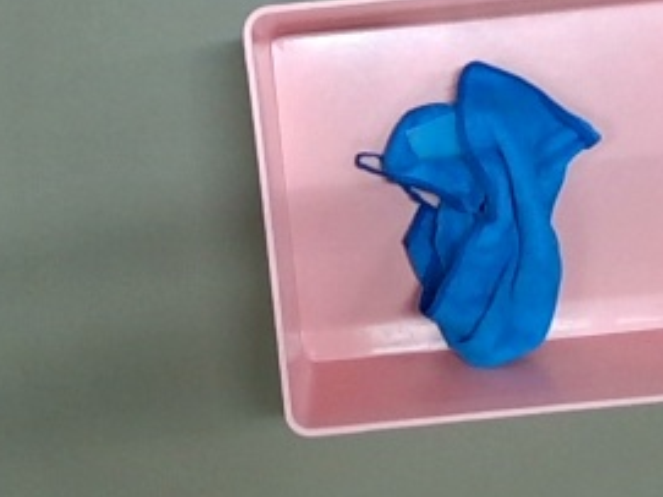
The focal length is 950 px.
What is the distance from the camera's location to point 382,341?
637mm

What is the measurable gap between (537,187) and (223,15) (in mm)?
223

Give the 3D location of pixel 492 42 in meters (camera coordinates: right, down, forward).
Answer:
(0.101, -0.130, 0.595)

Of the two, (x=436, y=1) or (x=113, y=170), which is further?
(x=113, y=170)

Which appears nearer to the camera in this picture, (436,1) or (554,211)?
(436,1)

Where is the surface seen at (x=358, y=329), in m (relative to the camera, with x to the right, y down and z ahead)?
(0.017, 0.053, 0.635)

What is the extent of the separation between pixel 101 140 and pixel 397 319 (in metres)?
0.23

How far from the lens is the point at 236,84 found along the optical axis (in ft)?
1.96

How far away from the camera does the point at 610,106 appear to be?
1.986ft

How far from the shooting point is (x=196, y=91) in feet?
1.96

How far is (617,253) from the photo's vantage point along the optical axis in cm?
62.6

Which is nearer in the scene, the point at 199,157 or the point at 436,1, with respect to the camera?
the point at 436,1

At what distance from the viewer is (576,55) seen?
0.60 metres

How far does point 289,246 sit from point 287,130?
0.07 meters

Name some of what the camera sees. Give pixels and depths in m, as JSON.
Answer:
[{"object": "pink bin", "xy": [549, 402], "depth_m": 0.566}]

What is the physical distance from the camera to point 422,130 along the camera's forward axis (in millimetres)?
594

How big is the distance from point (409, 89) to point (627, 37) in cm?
14.0

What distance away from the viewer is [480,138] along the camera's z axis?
587 millimetres
